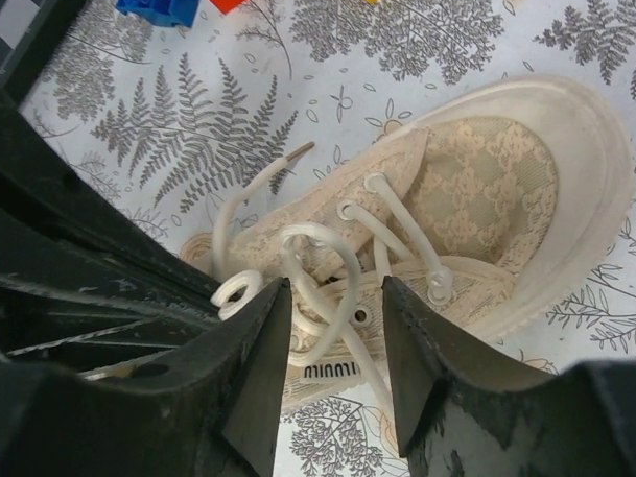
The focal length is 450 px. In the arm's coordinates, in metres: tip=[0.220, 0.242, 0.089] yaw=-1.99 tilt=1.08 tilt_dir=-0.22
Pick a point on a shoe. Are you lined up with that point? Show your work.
Shoe: at (489, 192)
Where the gripper would land if it went straight down: (358, 289)
Offset right in the image ≈ 0.049 m
Offset up in the image ≈ 0.038 m
Image right, in the arm's axes = (cos(yaw), sin(yaw)) = (cos(-1.99), sin(-1.99)) = (-0.407, -0.913)
Image up, in the arm's axes = (-sin(yaw), cos(yaw)) = (0.913, -0.407)
Move = offset right · image right + offset up · image up = 0.049 · (-0.407, -0.913) + 0.038 · (0.913, -0.407) = (0.015, -0.060) m
New position = tip + move = (0.220, 0.242) + (0.015, -0.060) = (0.235, 0.182) m
Length of the move = √(0.015² + (-0.060)²) = 0.062 m
Lined up (within 0.02 m)? 0.062 ≥ 0.02, so no
